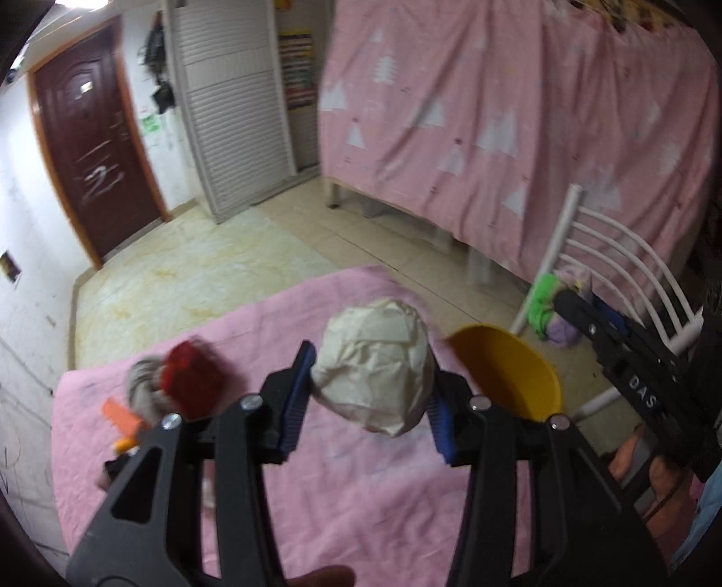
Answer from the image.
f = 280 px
How far off is the cream crumpled paper ball from whoever took this picture? [m] Round it.
0.08 m.
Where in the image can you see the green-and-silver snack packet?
I don't see any green-and-silver snack packet in this image.
yellow bin visible? Write 1 for yes and 0 for no.
1
The spot at pixel (299,190) is how far from the spot at pixel (223,269)? [m] Round it.
0.98 m.
Do you have the pink curtain in sight? Write 1 for yes and 0 for no.
1
Give the pixel coordinates of the pink-covered table.
(361,497)
